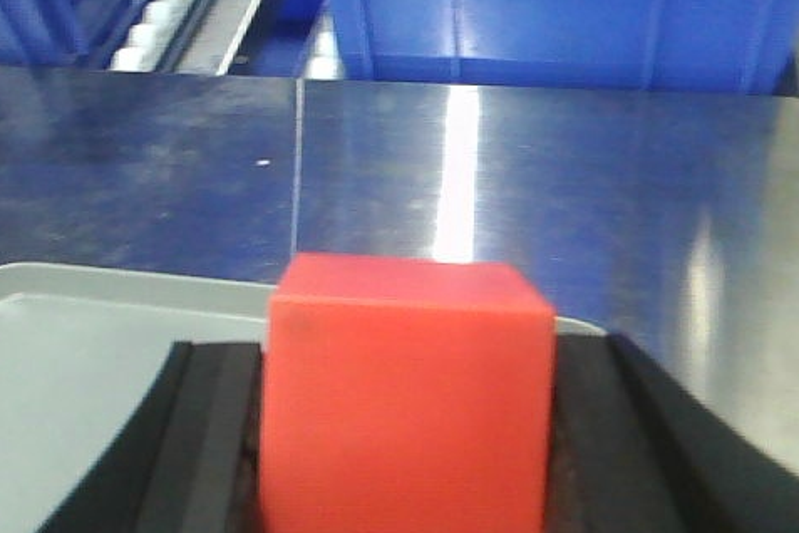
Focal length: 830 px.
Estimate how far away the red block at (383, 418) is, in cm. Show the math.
Real span ≈ 3.5 cm
Edge pixels: (263, 413), (548, 426)
Span in the image = sqrt((548 - 263)^2 + (426 - 413)^2) = 285 px
Depth = focal length * real span / span in the image = 830 * 3.5 / 285 = 10.2 cm
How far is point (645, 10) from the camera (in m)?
0.534
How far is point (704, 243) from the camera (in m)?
0.442
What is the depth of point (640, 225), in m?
0.458
